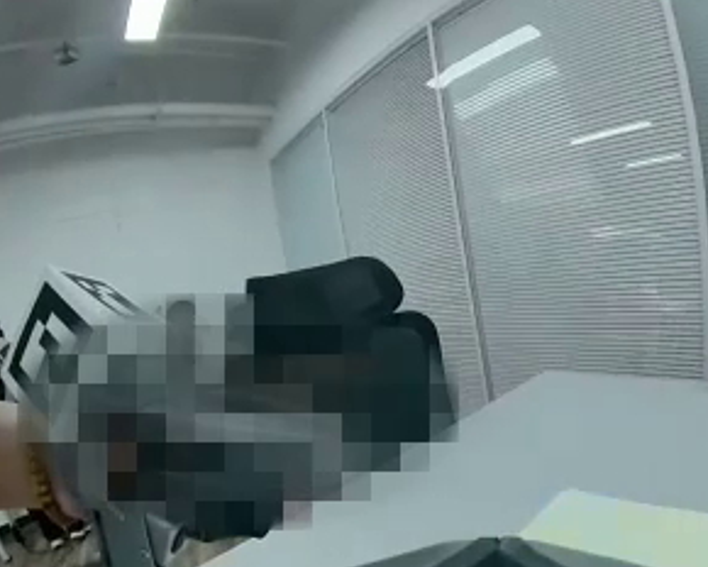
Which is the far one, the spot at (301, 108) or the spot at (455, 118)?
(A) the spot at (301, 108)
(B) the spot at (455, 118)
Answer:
(A)
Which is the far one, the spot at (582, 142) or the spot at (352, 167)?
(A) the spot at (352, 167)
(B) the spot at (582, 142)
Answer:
(A)
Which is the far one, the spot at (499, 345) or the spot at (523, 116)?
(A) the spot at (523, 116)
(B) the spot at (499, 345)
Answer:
(B)
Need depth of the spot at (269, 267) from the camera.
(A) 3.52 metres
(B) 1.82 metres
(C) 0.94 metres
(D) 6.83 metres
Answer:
(A)
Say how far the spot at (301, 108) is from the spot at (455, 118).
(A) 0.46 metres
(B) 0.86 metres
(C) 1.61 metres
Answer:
(C)
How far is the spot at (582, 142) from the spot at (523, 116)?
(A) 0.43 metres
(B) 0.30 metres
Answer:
(B)
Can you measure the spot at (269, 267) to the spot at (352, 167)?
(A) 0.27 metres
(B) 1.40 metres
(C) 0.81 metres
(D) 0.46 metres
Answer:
(B)
